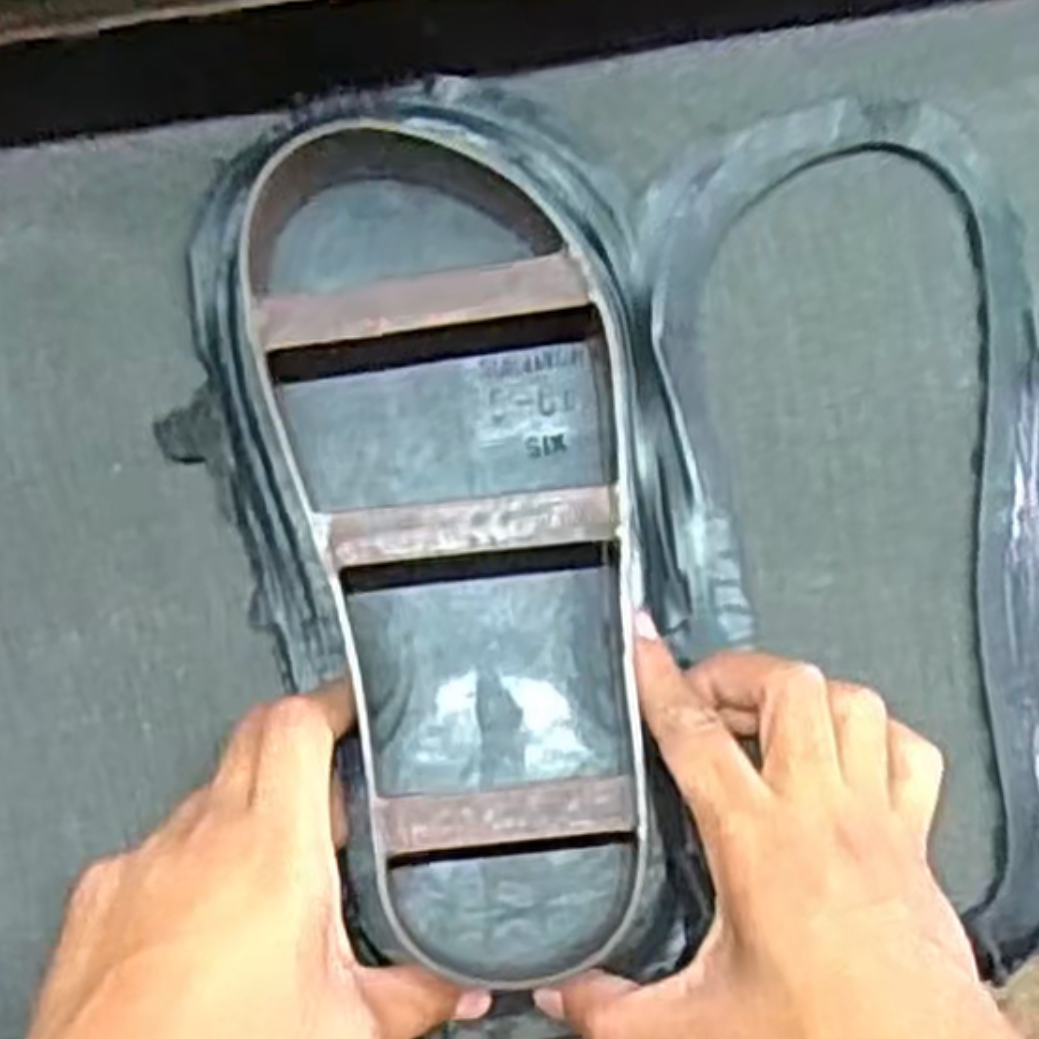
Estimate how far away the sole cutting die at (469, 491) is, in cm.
42.7
